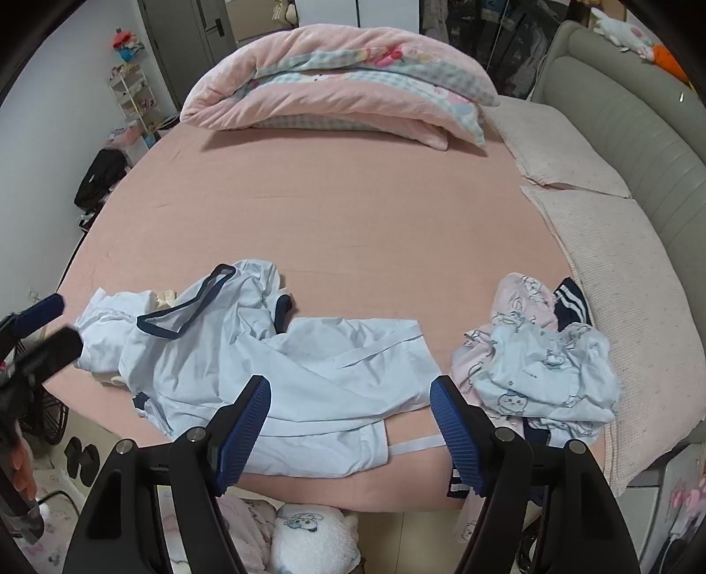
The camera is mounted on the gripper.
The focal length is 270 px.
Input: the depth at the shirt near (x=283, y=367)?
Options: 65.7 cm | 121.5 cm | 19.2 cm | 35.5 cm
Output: 35.5 cm
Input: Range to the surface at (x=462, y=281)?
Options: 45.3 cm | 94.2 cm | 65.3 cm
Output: 45.3 cm
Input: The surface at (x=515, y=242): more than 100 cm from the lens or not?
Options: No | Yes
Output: No
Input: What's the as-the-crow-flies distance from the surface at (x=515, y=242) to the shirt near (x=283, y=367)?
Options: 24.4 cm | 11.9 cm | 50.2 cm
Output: 50.2 cm
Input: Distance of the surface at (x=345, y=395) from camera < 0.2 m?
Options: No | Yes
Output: No
